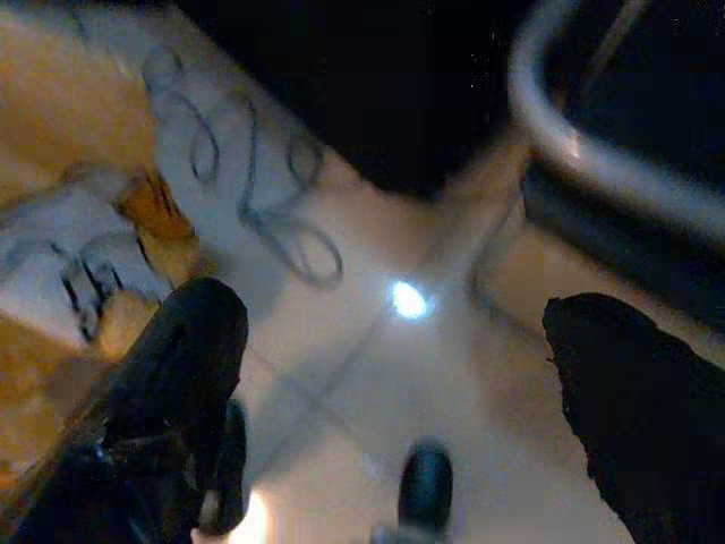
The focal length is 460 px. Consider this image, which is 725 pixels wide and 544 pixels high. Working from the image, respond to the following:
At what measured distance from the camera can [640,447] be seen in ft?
0.231

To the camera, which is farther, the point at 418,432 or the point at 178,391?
the point at 418,432

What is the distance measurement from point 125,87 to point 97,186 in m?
0.106

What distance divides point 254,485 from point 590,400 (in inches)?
26.21

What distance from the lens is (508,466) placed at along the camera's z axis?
23.81 inches

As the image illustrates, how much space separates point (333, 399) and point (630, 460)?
61.3 centimetres

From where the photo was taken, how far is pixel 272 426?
66.8 centimetres

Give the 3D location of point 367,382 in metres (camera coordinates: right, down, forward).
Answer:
(0.007, 0.165, 0.656)

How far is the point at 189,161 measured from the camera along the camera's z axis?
812mm

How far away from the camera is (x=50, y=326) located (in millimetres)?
418

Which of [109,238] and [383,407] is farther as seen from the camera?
[383,407]

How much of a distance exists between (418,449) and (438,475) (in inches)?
2.08

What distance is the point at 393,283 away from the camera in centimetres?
69.1

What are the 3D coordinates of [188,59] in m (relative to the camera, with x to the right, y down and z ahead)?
(-0.330, -0.391, 0.865)

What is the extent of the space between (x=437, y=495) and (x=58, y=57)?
593 mm

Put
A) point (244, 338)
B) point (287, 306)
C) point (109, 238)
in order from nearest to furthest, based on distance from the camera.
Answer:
1. point (244, 338)
2. point (109, 238)
3. point (287, 306)

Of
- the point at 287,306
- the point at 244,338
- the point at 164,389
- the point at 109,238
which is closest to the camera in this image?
the point at 164,389

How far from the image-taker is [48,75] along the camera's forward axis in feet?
1.220

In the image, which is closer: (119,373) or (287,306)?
(119,373)

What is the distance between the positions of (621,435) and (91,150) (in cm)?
50.2

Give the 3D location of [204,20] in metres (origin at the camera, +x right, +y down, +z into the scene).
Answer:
(-0.269, -0.416, 0.775)

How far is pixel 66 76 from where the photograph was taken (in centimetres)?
38.2

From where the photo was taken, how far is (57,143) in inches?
16.37
